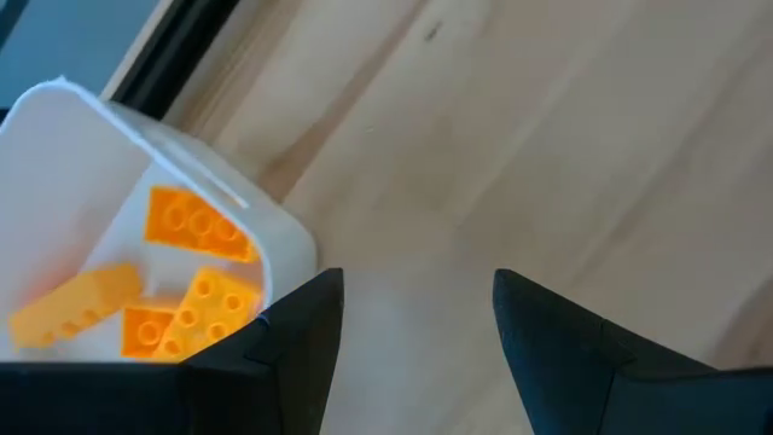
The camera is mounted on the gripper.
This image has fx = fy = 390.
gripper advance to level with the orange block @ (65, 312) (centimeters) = 9
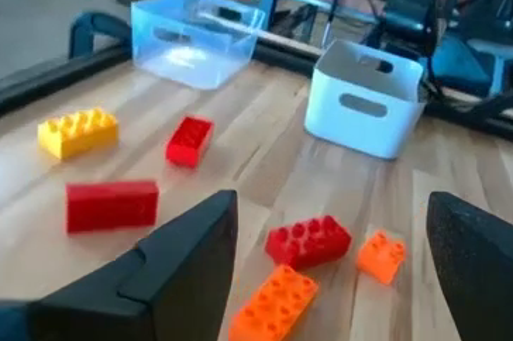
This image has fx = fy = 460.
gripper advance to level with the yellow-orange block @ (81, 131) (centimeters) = 29
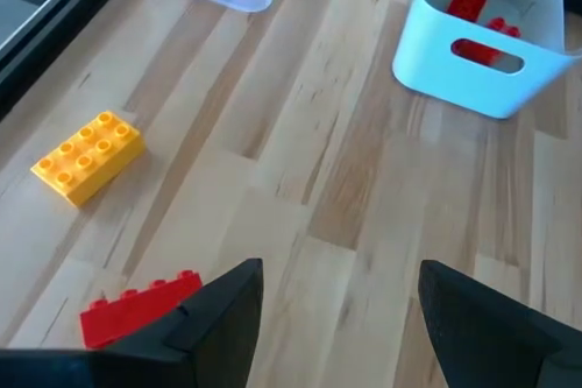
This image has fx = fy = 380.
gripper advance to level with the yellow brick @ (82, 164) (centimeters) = 14
